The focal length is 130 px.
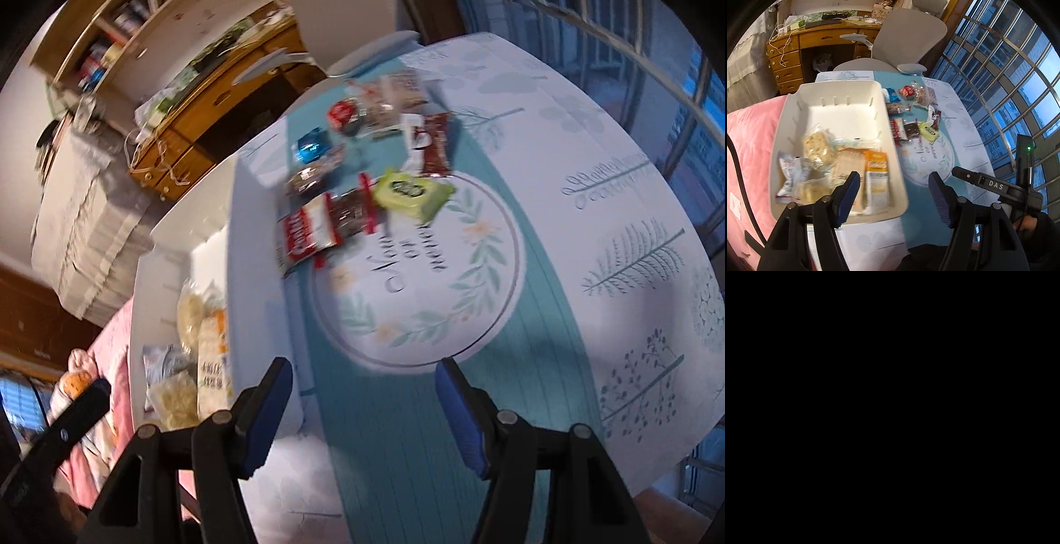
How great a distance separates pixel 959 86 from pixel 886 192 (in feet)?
2.614

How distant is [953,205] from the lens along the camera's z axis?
0.226 ft

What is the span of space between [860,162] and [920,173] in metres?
0.160

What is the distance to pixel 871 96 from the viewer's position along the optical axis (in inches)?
13.75

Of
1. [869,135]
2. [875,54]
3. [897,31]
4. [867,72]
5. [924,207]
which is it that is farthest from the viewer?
[875,54]

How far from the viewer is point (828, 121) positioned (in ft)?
1.038

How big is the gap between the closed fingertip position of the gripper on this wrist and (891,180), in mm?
121

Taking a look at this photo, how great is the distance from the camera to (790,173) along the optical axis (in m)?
0.169

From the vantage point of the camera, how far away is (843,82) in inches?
11.40

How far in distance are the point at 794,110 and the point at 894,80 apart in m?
0.384

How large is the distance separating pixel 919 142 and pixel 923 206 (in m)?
0.180

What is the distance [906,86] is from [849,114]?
213mm

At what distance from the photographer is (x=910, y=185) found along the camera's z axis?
0.982 feet

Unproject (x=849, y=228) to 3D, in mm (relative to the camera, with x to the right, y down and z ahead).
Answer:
(-90, 183, 214)

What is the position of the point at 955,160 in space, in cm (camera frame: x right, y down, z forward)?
(20.0, 6.1, 37.3)

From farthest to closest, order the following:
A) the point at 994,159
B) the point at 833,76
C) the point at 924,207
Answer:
the point at 994,159, the point at 833,76, the point at 924,207

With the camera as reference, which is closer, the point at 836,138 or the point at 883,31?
the point at 836,138

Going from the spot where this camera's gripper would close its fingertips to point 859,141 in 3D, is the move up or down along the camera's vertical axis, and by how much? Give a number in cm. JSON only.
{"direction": "up", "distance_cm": 3.4}

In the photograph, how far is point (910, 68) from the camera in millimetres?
524

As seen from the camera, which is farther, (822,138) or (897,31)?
(897,31)

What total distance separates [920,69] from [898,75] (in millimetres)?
146

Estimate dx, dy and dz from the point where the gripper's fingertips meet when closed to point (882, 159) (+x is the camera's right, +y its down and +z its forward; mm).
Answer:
(-20, 2, 123)

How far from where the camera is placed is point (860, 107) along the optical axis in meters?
0.367

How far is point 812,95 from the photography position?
11.30 inches

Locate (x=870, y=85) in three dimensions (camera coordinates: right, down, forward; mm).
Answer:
(-60, -150, 318)

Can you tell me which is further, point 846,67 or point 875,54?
point 875,54

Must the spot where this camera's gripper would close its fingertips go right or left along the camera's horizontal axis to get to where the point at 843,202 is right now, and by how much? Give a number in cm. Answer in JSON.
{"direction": "left", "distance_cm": 3.3}
